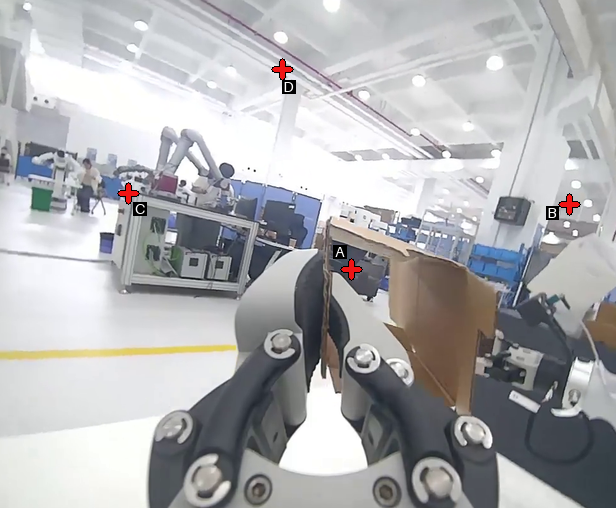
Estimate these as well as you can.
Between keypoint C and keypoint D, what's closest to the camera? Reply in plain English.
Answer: Keypoint C sits closer.
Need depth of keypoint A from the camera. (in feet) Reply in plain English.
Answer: I'd estimate 14.2 ft.
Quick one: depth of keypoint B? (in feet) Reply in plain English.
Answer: About 21.9 ft from the camera.
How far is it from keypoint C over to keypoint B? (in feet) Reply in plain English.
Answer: Looks like 28.4 ft.
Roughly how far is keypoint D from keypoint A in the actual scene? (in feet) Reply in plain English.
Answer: Estimated: 18.1 ft.
